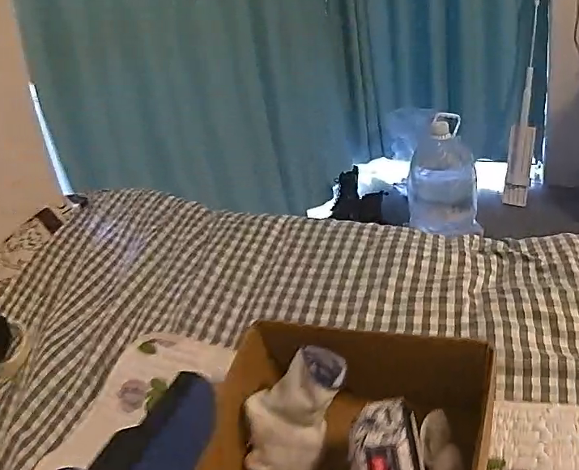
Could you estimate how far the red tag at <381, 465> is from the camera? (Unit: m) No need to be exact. 0.34
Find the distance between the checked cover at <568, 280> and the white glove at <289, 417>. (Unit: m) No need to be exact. 0.36
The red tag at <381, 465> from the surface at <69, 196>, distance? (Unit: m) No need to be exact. 0.85
